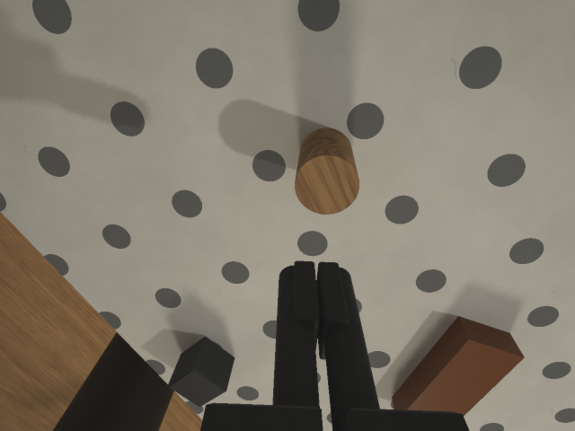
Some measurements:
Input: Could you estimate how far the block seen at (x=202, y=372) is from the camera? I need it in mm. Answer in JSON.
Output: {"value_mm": 228}
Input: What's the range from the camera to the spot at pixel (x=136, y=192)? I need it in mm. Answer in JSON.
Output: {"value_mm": 198}
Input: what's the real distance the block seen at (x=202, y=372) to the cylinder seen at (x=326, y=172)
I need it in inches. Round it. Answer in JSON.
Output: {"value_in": 6}
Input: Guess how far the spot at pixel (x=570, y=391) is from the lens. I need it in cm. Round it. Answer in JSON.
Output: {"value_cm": 25}
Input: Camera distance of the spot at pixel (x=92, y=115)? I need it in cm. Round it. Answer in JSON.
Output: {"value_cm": 18}
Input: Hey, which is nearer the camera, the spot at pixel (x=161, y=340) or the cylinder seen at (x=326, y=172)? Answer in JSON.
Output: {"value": "cylinder seen at (x=326, y=172)"}
